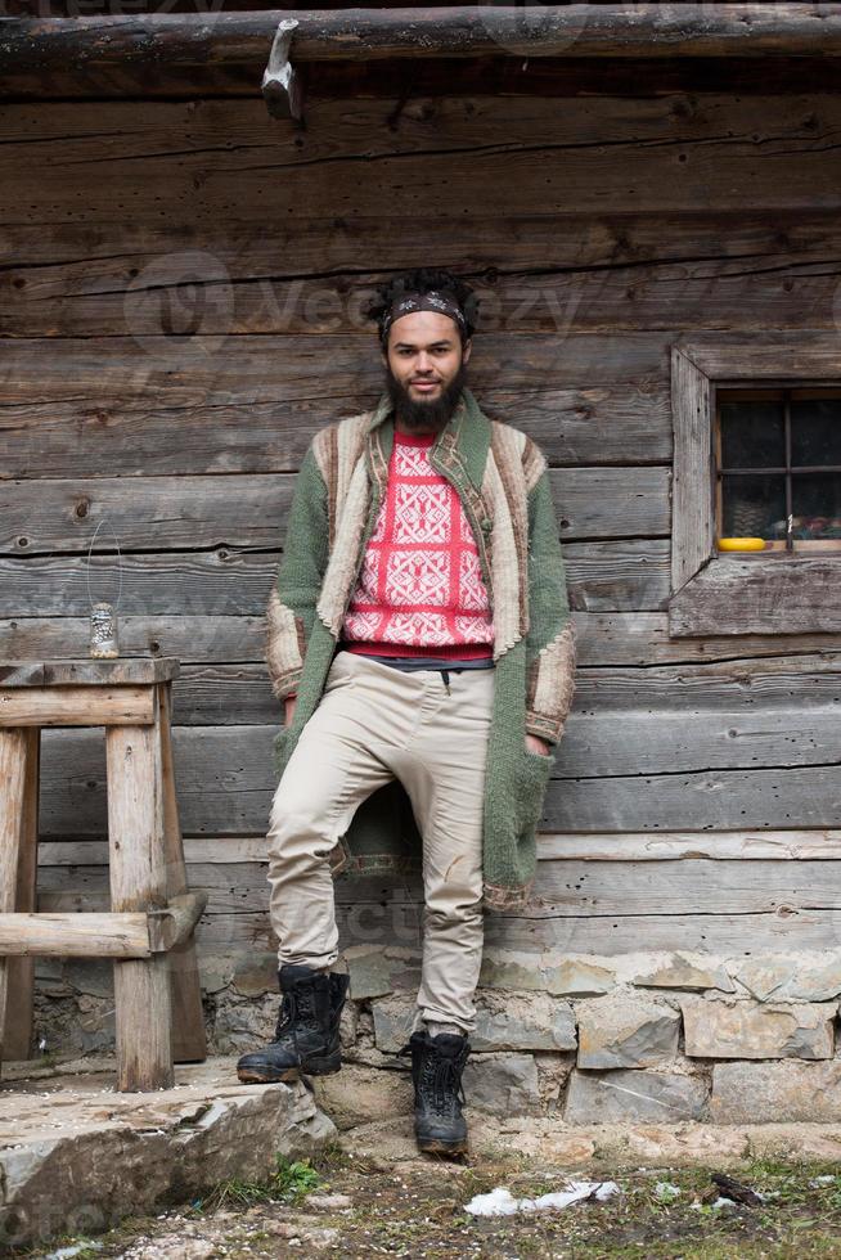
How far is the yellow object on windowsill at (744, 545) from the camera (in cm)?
437.5
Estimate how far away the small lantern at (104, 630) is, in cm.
405.5
